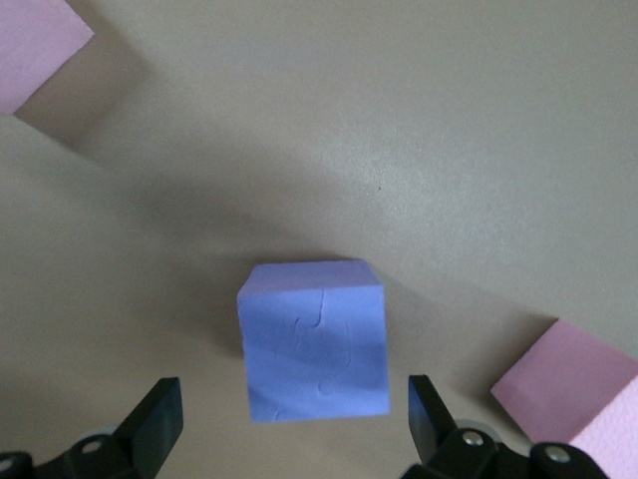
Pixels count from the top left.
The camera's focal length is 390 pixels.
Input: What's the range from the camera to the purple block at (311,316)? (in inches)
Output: Its depth is about 6 in.
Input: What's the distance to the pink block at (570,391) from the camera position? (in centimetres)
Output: Somewhere near 18 cm.
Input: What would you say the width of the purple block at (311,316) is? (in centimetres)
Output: About 6 cm.
